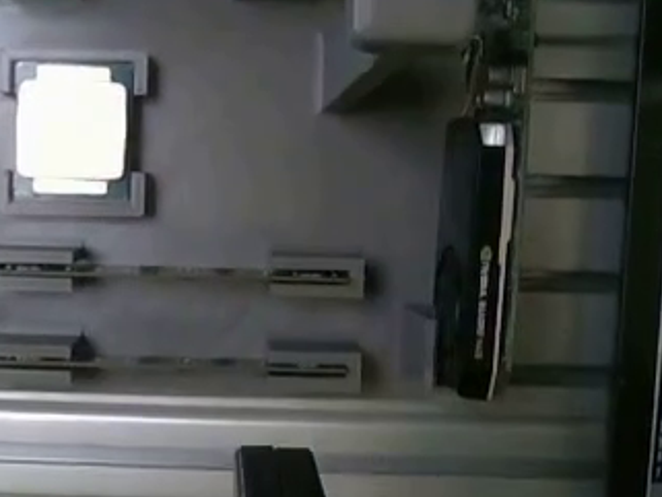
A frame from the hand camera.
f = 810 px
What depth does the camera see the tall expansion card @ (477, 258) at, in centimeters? 26.4
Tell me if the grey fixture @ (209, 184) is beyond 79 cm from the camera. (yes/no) no
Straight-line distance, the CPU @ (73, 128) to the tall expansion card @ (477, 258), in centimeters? 15.7
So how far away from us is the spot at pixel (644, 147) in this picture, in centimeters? 33.3
